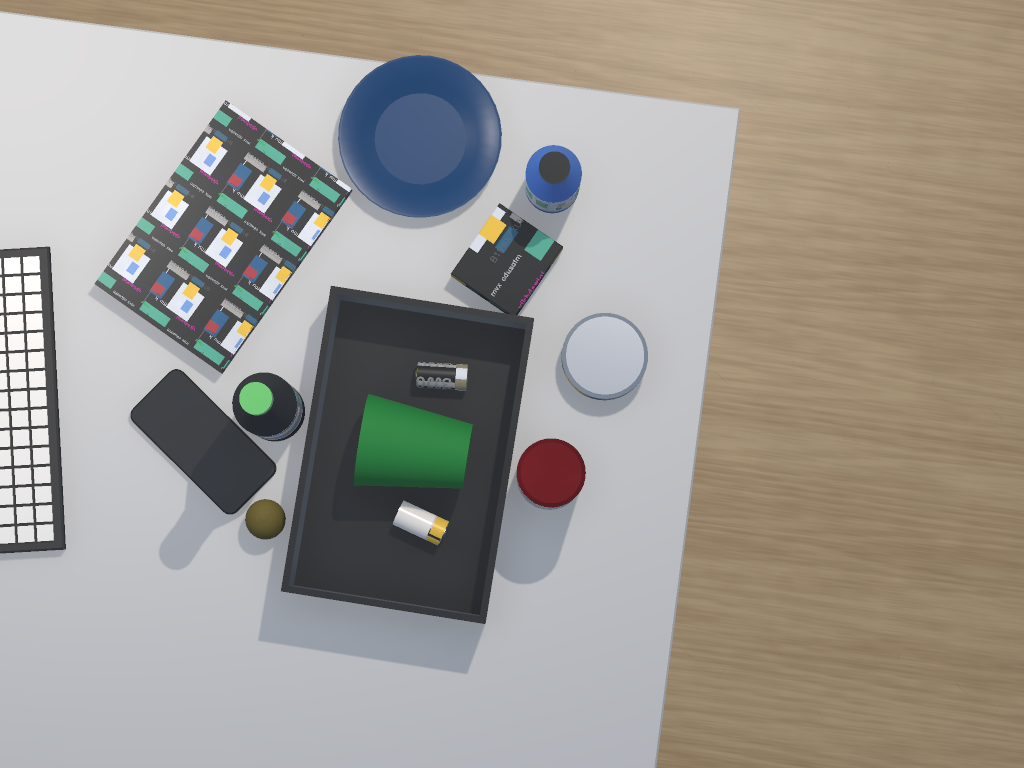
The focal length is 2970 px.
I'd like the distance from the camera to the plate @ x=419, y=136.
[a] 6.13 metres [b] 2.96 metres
[b]
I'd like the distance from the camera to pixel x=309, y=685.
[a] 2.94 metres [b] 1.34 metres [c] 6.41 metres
[a]
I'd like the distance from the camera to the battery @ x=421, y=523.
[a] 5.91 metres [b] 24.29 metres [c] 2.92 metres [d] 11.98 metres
[c]
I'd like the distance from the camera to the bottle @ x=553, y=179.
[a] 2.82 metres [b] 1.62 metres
[a]
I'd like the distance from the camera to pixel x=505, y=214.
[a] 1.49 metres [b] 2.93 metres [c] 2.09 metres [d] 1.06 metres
[b]
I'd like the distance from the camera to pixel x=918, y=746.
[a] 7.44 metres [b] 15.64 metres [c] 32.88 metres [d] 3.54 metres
[d]
